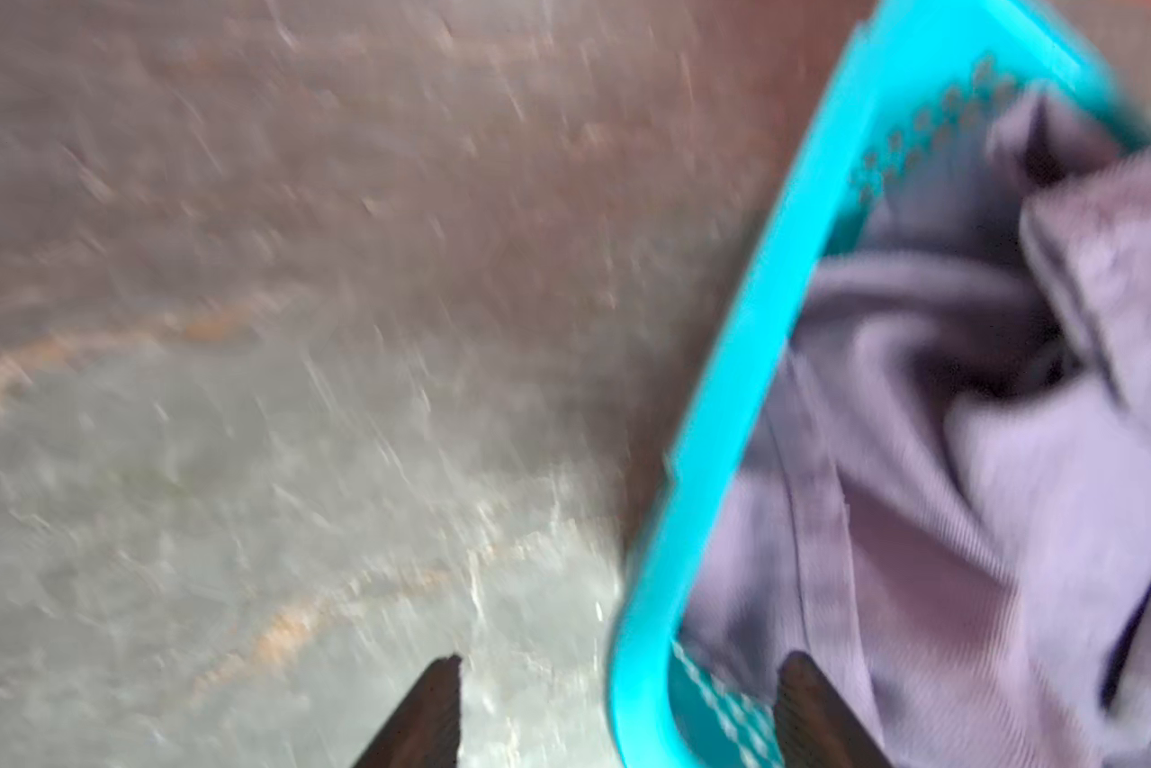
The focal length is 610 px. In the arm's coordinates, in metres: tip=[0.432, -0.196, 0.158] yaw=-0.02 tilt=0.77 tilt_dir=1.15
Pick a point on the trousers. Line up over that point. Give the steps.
Trousers: pixel (1072, 462)
Where the gripper would land: (486, 575)
Offset right in the picture: about 0.175 m
Offset up in the picture: about 0.036 m
Picture right, in the arm's axes = (cos(yaw), sin(yaw)) = (cos(-0.02), sin(-0.02)) = (1.000, -0.020)
Picture up, in the arm's axes = (-sin(yaw), cos(yaw)) = (0.020, 1.000)
Move = offset right * picture right + offset up * picture up = 0.175 * (1.000, -0.020) + 0.036 * (0.020, 1.000) = (0.176, 0.033) m
Target = tip + move = (0.432, -0.196) + (0.176, 0.033) = (0.608, -0.163) m
Distance to move = sqrt(0.176^2 + 0.033^2) = 0.179 m
Lined up to begin with (within 0.02 m)? 0.179 >= 0.02, so no
